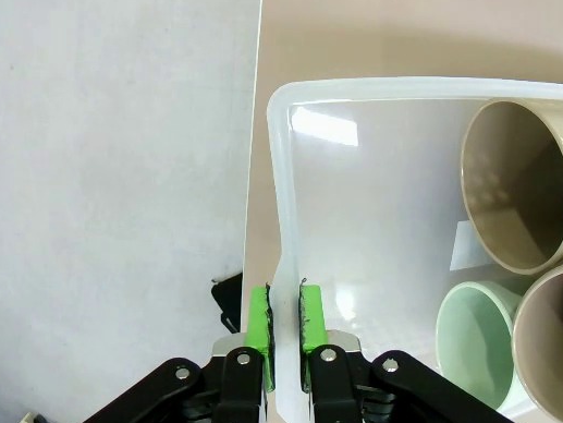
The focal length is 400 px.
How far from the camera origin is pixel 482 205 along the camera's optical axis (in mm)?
208

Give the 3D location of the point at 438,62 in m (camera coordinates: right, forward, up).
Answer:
(0.104, 0.235, 0.098)

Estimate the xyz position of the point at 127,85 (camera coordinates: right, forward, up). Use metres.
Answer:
(-0.515, 1.212, 0.422)

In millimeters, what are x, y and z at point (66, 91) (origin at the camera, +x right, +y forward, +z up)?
(-789, 1258, 442)

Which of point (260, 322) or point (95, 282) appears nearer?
point (260, 322)

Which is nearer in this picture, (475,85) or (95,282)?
(475,85)

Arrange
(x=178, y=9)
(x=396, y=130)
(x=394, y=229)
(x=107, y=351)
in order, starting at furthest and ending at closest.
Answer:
(x=107, y=351) → (x=178, y=9) → (x=394, y=229) → (x=396, y=130)

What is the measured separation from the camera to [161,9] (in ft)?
3.576

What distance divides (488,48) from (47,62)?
1497 millimetres

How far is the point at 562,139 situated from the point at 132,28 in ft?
4.233

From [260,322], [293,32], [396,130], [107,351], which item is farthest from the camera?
[107,351]

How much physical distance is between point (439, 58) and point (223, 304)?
1373mm

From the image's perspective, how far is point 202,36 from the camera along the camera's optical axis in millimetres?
1107

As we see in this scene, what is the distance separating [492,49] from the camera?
0.222 meters

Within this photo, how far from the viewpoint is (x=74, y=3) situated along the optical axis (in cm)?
111.9

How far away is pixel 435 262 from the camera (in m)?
0.232

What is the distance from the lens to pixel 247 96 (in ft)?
3.804

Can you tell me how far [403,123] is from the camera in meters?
0.202

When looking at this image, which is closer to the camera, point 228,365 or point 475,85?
point 228,365

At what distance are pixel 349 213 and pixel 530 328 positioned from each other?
0.399ft

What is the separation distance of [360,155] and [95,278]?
5.418 ft

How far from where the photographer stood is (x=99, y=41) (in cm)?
116.5

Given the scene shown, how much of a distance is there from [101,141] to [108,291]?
2.223ft
